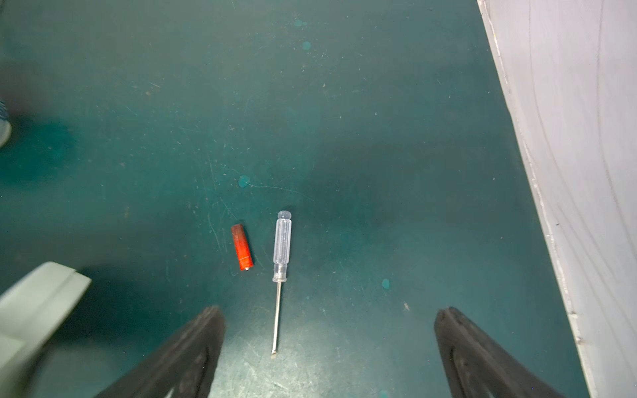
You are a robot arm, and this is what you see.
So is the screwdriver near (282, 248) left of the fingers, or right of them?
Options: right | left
left
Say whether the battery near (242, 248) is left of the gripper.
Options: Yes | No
Yes
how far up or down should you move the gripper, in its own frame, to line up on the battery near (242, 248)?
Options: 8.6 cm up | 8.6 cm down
8.6 cm down
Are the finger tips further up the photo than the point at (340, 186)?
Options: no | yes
no
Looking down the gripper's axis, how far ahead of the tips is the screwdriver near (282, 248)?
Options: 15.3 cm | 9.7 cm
15.3 cm
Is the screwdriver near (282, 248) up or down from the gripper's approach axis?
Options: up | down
down
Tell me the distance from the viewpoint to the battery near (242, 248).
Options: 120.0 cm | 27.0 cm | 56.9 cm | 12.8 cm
27.0 cm
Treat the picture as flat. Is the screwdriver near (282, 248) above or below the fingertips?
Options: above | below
above
